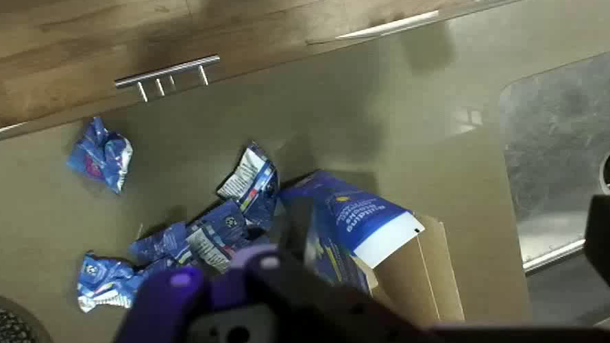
1. Please tell me the depth of the cardboard box near (363,215) as seen from the camera. (in cm)
About 40 cm from the camera.
2. Please report the distance between the lens and the surface at (338,311). (in cm)
About 9 cm from the camera.
3. Estimate depth: the surface at (202,332). (in cm)
Depth: 11 cm.
4. What's the as-the-crow-flies distance from the surface at (61,57) to the surface at (425,33)? (in cm)
About 127 cm.
5. i need the depth for the surface at (61,57)
(in cm)
The depth is 152 cm.
6. ok so the surface at (14,257) and the surface at (513,250), which one is further away from the camera in this shot
Probably the surface at (513,250).
7. I'm trying to tell which is farther from the camera, the surface at (425,33) or the surface at (558,89).
The surface at (558,89) is deeper.
